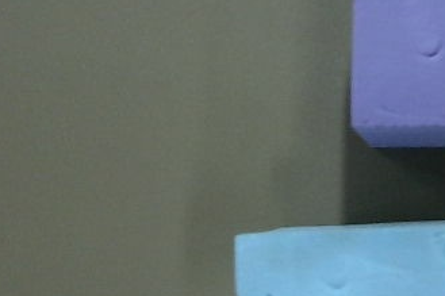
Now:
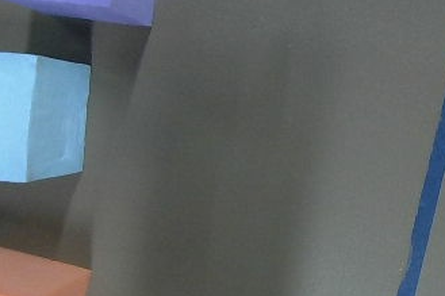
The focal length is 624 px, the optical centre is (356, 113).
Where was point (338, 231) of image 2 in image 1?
out of view
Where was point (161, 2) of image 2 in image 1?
out of view
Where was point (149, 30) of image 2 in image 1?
out of view
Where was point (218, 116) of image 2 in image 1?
out of view
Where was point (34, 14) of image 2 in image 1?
[349, 149]
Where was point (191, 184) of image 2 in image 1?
out of view
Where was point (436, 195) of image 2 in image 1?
out of view
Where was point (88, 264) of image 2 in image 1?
out of view
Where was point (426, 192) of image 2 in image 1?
out of view
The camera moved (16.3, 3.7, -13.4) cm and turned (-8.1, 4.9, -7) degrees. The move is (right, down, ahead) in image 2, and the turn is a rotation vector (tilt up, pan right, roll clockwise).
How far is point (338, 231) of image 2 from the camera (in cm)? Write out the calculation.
Same point in image 1: out of view, so can't triangulate
Depth by eye ≈ 35.6 cm
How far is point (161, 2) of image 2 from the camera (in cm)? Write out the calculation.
Same point in image 1: out of view, so can't triangulate
Depth by eye ≈ 35.6 cm
